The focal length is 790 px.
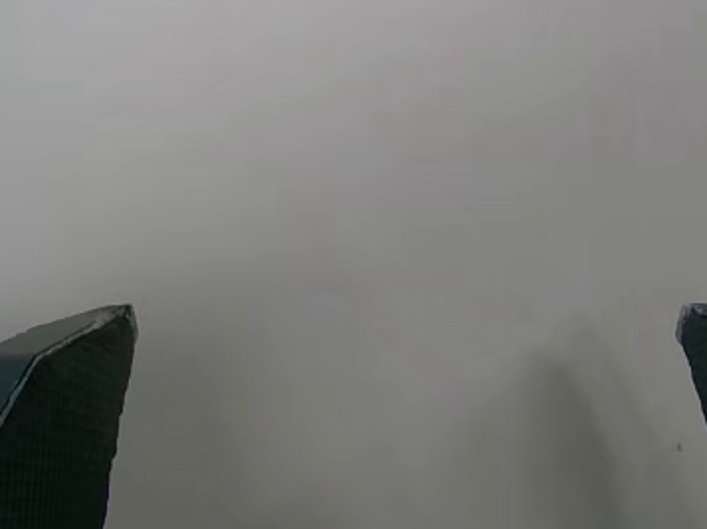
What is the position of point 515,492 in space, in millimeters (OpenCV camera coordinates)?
(23, 33, 113)

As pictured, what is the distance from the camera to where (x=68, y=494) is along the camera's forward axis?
0.076m

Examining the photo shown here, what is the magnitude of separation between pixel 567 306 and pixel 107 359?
7.5 cm

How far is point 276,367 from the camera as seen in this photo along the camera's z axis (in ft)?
0.415

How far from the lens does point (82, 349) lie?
0.084 m

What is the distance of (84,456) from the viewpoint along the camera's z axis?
0.080 m

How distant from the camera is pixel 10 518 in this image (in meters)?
0.066

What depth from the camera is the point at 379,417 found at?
121 mm

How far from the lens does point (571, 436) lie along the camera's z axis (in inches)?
4.60

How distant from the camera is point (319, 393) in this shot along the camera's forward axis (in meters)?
0.124

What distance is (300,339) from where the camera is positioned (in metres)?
0.130

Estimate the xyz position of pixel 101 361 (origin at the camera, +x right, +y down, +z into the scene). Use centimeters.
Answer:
(-2.9, 1.1, 8.9)

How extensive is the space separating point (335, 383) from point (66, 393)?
0.054 m

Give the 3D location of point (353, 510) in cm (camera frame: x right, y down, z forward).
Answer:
(0.0, 3.6, 11.3)
